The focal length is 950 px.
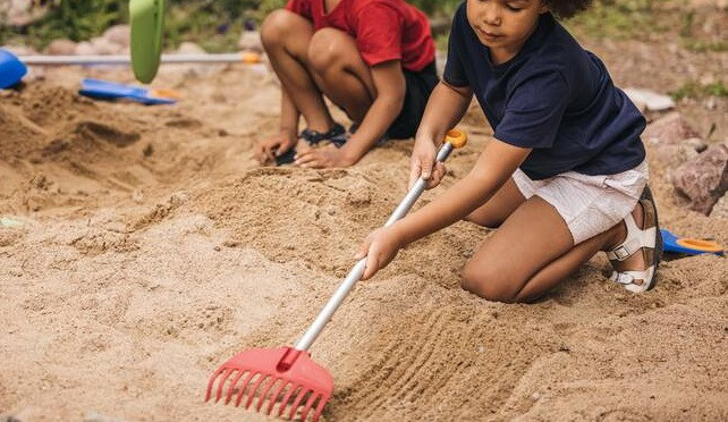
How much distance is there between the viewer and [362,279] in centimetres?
244

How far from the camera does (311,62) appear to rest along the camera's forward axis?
3693 mm

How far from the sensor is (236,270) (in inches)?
114

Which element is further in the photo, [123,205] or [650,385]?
[123,205]

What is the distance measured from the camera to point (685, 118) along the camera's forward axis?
444 centimetres

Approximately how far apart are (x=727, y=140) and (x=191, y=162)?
224 centimetres

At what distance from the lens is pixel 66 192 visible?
3.60m

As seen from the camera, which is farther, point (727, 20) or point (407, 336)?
point (727, 20)

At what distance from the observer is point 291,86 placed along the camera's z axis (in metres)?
3.87

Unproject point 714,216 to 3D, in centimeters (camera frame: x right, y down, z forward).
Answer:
(134, 2, 362)

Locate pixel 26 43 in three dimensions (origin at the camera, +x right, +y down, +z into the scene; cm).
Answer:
(-189, -94, 534)

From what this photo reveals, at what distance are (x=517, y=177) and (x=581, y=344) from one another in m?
0.73

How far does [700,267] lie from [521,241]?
0.65 meters

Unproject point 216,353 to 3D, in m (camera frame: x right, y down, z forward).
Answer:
(-0.38, 0.37, 2.46)

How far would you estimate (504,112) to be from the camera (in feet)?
8.98

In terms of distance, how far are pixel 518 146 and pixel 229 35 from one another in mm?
3488

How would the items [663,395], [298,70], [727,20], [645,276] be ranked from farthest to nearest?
1. [727,20]
2. [298,70]
3. [645,276]
4. [663,395]

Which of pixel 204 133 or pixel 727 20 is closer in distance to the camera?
pixel 204 133

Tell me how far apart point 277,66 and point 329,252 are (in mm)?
1168

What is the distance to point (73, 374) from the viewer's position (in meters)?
2.29

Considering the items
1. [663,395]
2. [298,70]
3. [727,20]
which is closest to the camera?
[663,395]

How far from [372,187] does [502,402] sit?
116 centimetres

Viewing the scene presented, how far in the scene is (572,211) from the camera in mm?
2879
